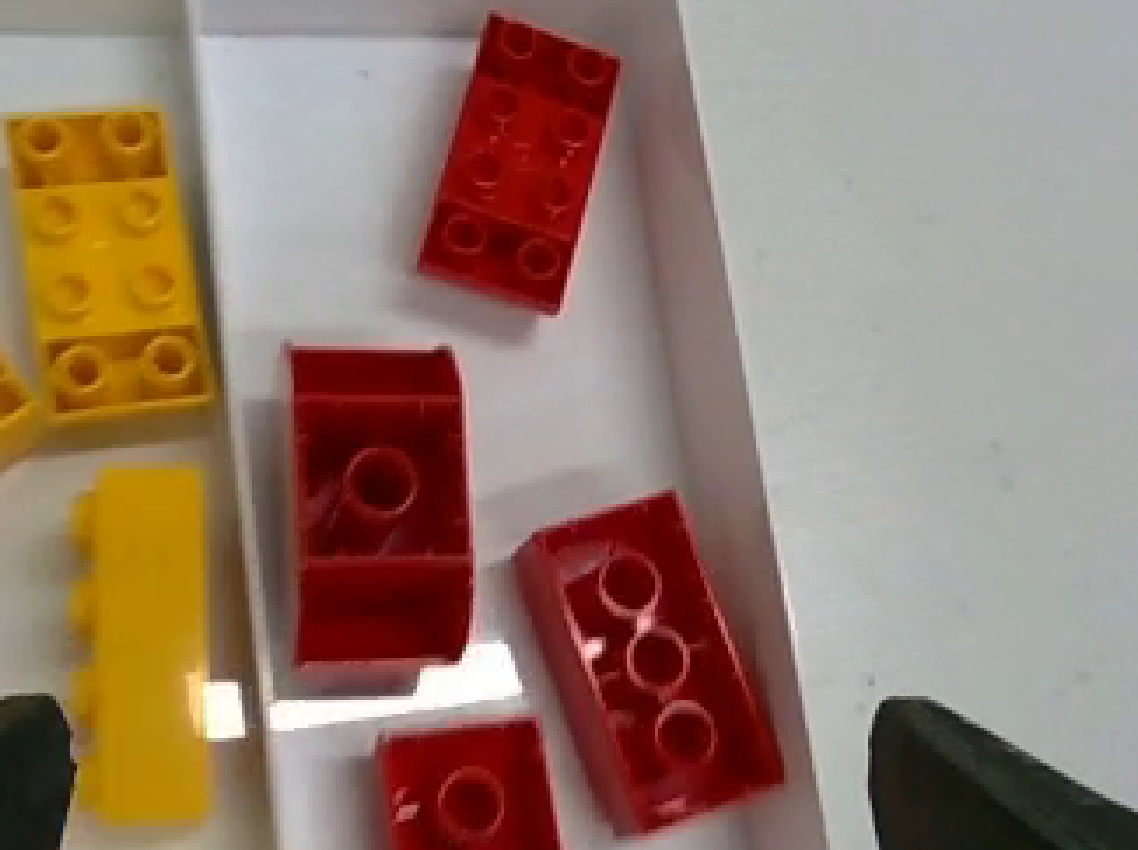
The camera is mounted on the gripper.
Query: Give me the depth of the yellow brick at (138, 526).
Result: 242mm.
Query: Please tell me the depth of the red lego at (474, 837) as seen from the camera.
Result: 254mm.
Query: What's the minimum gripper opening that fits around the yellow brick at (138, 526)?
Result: 19mm.
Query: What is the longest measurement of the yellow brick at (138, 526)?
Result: 62mm.
